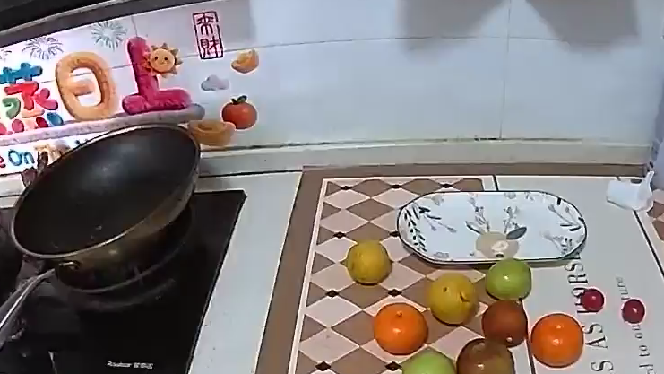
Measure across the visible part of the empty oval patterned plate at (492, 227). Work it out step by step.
Physical span: about 28.6 cm
Opposite edges: (395, 228), (588, 228)
Apparent span = 588 - 395 = 193 px
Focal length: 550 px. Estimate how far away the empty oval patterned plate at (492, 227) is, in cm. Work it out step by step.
Distance = focal length * physical span / apparent span = 550 * 28.6 / 193 = 81.5 cm
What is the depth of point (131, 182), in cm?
79.1
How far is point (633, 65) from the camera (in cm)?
82.0
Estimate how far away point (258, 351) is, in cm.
66.3
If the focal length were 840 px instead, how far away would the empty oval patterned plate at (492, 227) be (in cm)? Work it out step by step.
Distance = focal length * physical span / apparent span = 840 * 28.6 / 193 = 124.5 cm
